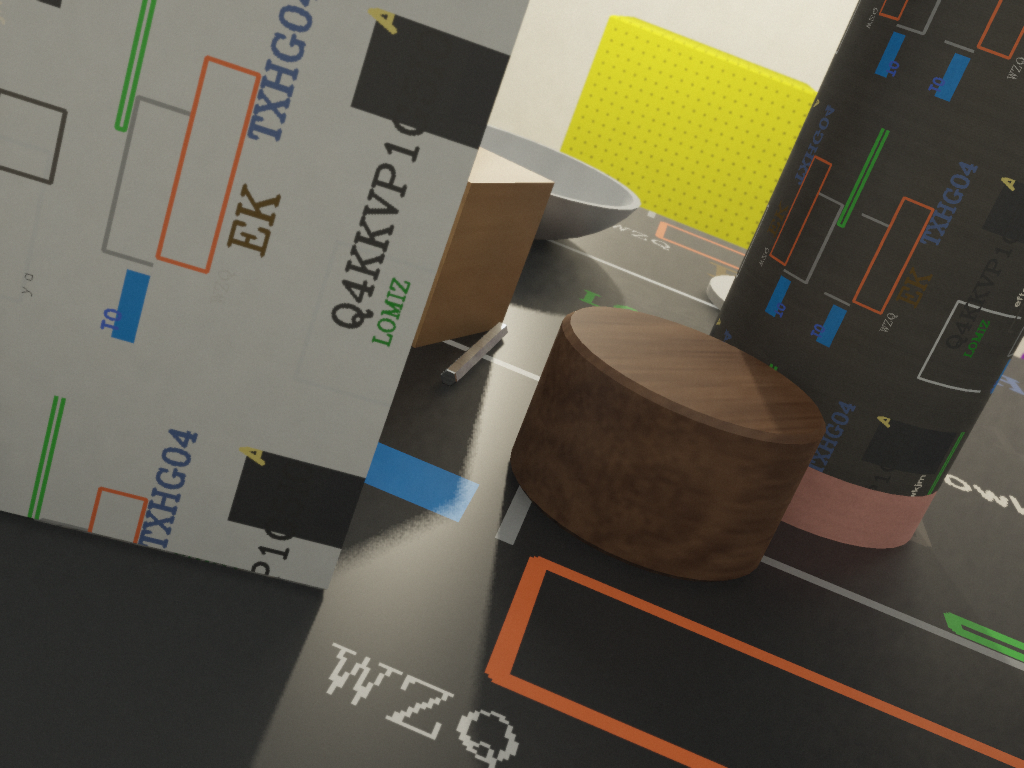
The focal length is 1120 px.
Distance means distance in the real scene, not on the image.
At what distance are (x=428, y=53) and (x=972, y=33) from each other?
137mm

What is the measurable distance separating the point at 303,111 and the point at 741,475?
4.30 inches

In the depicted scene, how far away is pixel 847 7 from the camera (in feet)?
9.67

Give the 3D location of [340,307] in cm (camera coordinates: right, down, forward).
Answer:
(-2.4, -1.1, 15.6)

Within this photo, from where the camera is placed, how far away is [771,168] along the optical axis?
237.7 centimetres

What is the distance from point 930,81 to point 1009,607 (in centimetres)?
12.4

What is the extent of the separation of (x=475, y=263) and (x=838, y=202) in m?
0.09

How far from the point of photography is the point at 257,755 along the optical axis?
139mm

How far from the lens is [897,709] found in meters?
0.20

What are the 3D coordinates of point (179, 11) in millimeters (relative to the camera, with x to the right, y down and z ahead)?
(-41, -46, 139)

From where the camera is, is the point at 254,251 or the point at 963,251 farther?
the point at 963,251

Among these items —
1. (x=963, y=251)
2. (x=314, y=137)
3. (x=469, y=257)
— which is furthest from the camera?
(x=469, y=257)

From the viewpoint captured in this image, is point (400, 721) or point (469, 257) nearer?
point (400, 721)

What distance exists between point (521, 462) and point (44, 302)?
106mm

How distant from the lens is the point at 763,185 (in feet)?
7.84

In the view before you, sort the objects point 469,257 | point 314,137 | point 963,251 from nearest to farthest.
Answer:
point 314,137 → point 963,251 → point 469,257

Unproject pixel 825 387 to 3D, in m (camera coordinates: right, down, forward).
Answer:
(0.071, 0.001, 0.254)

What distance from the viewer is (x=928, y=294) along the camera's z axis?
243mm

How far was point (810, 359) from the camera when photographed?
0.25m

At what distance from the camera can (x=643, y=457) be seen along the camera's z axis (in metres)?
0.21

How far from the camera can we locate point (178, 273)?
0.499 feet

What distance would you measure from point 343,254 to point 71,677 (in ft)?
0.21
